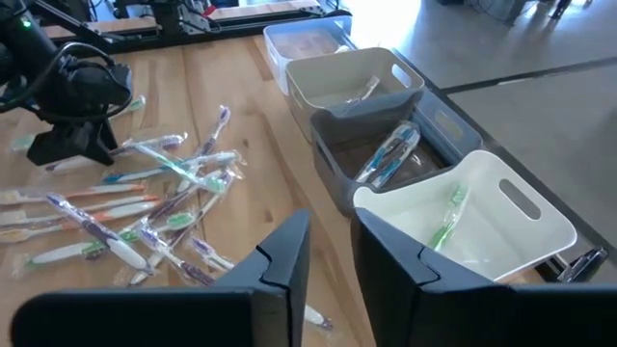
The grey bin near (348, 138), relative to the gripper: left side or right side? Use a full sentence. To center on the grey bin near (348, 138), the arm must translate right.
how much do i slide the jaws over and up or down so they're lined up on the blue-bristled toothbrush near (213, 259)
(Unit: cm) Use a full sentence. The sideways and vertical offset from the gripper's axis to the blue-bristled toothbrush near (213, 259) is 11.8 centimetres to the left and 16.8 centimetres down.
Give me the fingertip distance to the white bin near (511, 232). (Unit: cm) Use a full sentence. From the end effector fingertips to the white bin near (511, 232) it is 35.9 centimetres.
how far is the grey bin near (348, 138) in front of gripper along the direction its pointing
(Unit: cm) Use a full sentence. Counting only the direction the gripper points, the grey bin near (348, 138) is ahead of the jaw tips by 37.8 centimetres.
How far forward must the end effector still travel before its fingertips draw even with the blue-bristled toothbrush near (213, 259) in cm? Use a full sentence. The fingertips would draw even with the blue-bristled toothbrush near (213, 259) after a forward move of 20.6 centimetres.
